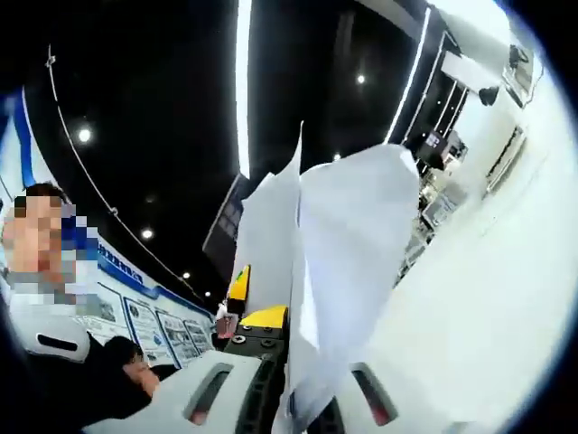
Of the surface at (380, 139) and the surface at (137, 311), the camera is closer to the surface at (137, 311).
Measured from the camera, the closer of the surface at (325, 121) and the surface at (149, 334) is the surface at (149, 334).
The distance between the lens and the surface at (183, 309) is 3.17 m.
